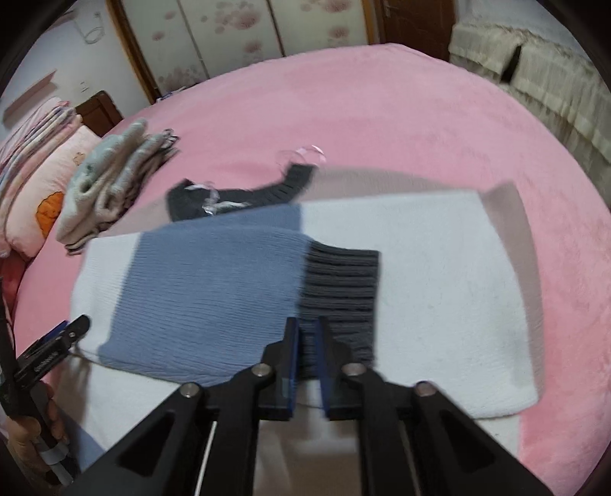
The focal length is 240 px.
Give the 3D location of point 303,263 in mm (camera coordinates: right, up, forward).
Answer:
(-2, 0, 151)

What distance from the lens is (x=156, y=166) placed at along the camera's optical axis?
0.343m

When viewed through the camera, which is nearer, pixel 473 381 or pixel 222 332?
pixel 473 381

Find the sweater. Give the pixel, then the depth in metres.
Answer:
[439, 267], 0.132 metres

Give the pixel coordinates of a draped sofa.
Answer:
(535, 76)

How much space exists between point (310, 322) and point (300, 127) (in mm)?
268

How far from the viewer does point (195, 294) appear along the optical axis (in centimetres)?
15.2

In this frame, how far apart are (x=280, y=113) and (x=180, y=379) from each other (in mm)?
386

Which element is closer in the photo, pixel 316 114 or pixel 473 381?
pixel 473 381

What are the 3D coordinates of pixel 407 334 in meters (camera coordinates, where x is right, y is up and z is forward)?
(0.056, -0.040, 0.120)

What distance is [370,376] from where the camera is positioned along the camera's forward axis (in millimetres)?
73

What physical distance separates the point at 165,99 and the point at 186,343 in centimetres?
170.2

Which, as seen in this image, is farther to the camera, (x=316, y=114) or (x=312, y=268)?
(x=316, y=114)

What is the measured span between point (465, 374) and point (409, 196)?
0.135 metres

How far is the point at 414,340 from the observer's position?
0.117 meters

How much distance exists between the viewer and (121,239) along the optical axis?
0.208 metres

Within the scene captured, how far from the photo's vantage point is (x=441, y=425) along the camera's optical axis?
48 millimetres

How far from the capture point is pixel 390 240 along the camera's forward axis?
152 millimetres

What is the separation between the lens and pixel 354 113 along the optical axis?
27.9 cm
